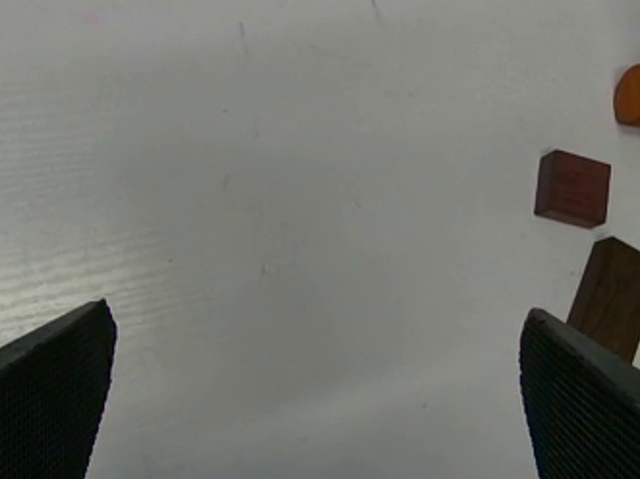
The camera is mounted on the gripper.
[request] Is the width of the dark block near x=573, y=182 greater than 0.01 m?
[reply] yes
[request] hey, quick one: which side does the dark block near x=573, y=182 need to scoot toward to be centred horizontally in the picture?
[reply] left
